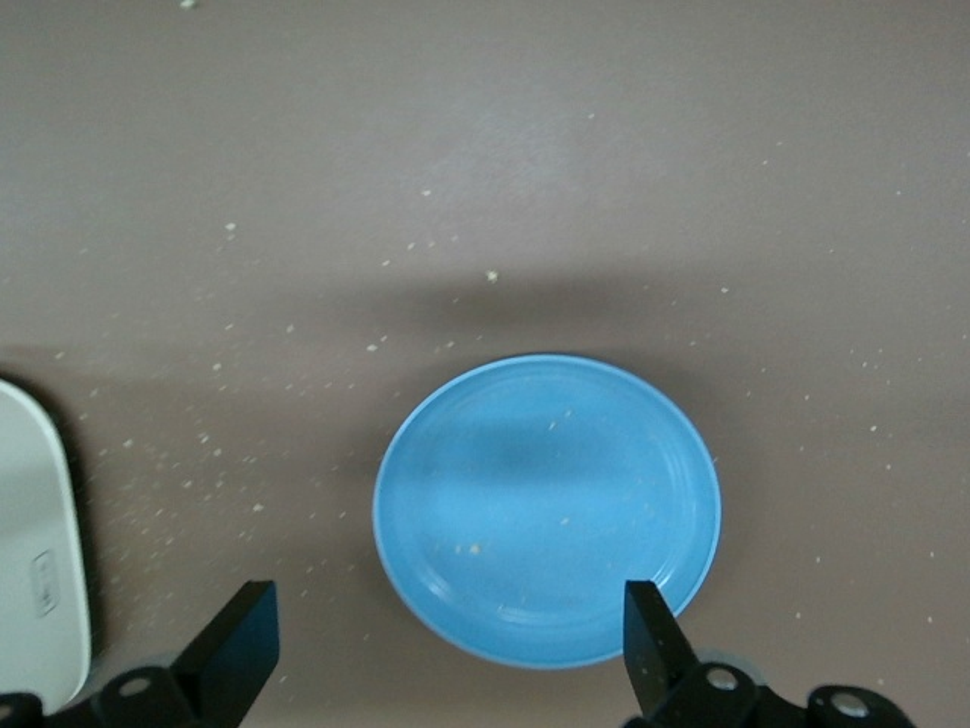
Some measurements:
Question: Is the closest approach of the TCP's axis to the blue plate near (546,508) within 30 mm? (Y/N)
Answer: N

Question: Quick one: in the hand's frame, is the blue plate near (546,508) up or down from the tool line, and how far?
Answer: 39 mm down

